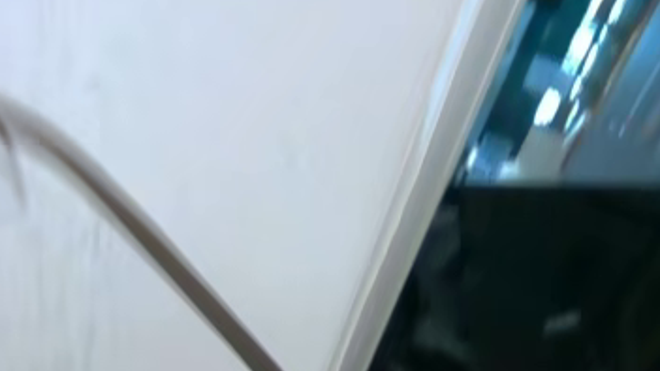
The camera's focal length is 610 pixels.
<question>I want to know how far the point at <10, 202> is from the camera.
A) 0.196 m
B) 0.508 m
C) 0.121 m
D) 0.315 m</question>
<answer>B)</answer>
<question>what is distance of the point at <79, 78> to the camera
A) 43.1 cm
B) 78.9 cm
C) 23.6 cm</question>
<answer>A)</answer>
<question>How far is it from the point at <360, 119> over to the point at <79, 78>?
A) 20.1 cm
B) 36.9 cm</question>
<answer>A)</answer>
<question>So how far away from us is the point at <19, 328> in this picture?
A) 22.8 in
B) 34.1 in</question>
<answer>A)</answer>
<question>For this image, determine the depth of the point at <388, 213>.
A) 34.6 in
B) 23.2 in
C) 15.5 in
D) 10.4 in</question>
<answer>C)</answer>
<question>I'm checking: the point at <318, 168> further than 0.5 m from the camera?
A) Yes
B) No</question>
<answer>B)</answer>
